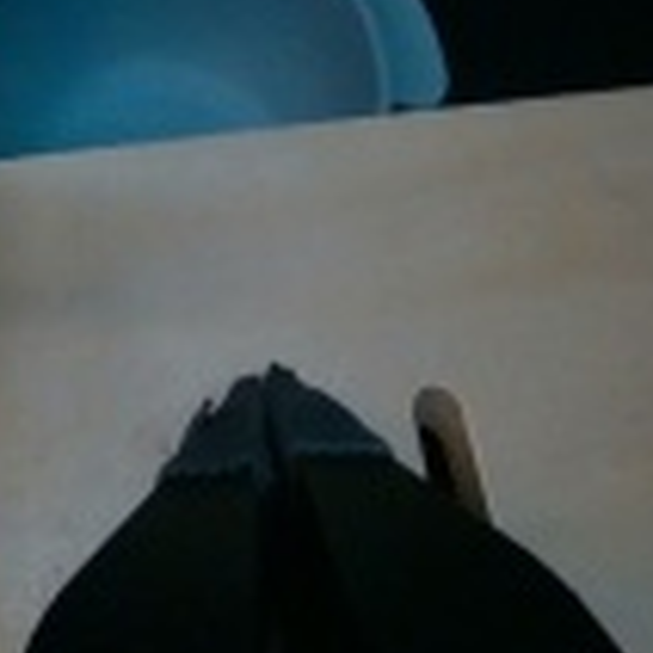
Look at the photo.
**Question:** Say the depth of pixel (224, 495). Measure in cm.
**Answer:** 10.9

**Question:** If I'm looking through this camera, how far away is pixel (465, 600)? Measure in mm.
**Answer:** 89

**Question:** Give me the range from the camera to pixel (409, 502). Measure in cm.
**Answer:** 10.6

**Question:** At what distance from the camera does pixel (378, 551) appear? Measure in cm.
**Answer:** 9.7

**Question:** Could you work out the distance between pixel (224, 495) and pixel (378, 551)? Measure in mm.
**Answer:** 20

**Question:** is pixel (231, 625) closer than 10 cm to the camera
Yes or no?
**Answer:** Yes

